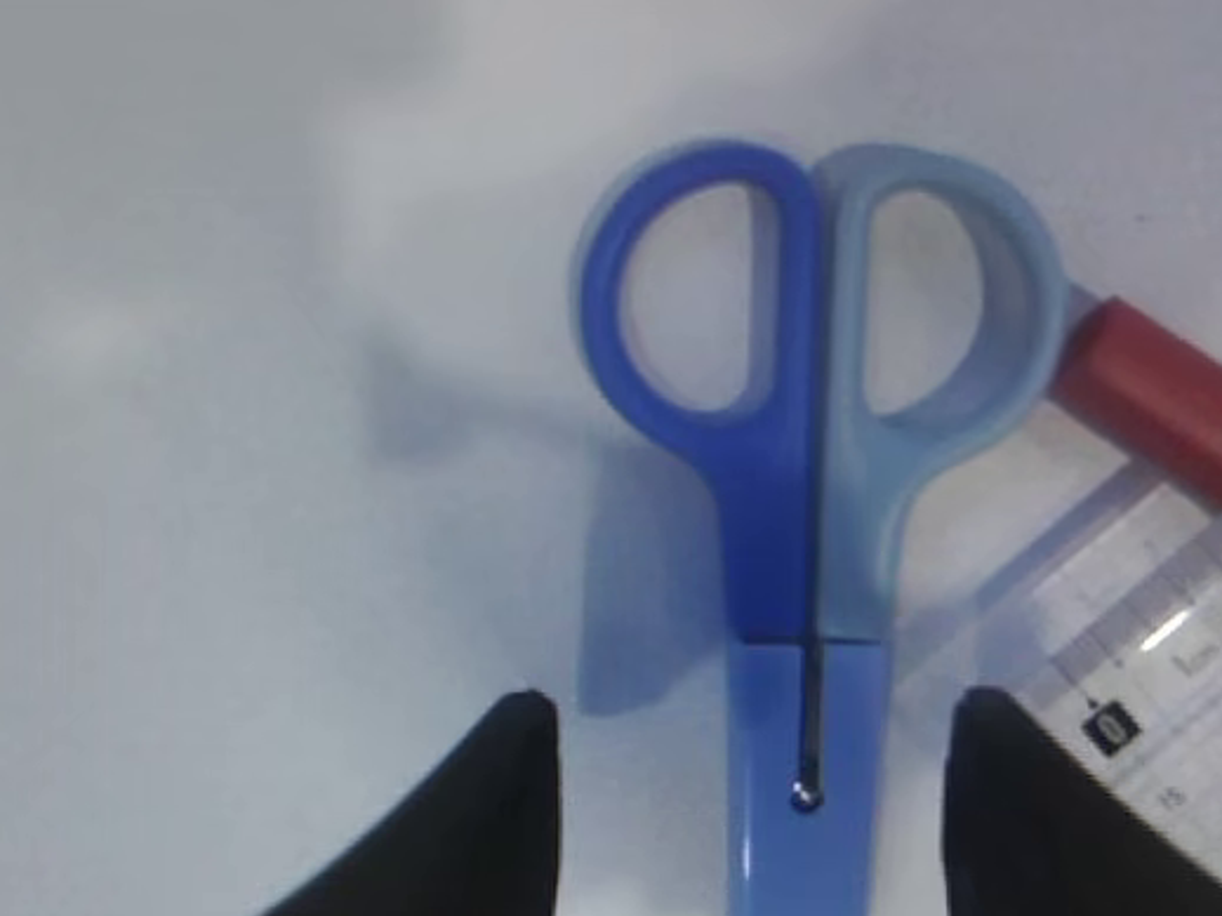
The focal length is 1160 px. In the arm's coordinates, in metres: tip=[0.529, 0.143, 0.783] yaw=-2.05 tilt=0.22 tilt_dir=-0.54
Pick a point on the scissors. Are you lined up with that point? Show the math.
Scissors: at (806, 648)
Where the gripper would land: (750, 743)
Gap right in the image ≈ 0.007 m
Gap up in the image ≈ 0.011 m
Image right, in the arm's axes = (cos(yaw), sin(yaw)) = (cos(-2.05), sin(-2.05)) = (-0.461, -0.887)
Image up, in the arm's axes = (-sin(yaw), cos(yaw)) = (0.887, -0.461)
Move = gap right × image right + gap up × image up = 0.007 × (-0.461, -0.887) + 0.011 × (0.887, -0.461) = (0.007, -0.011) m
Goal = tip + move = (0.529, 0.143) + (0.007, -0.011) = (0.536, 0.132) m
Length of the move = √(0.007² + (-0.011)²) = 0.013 m
Lined up (within 0.02 m)? 0.013 < 0.02, so yes
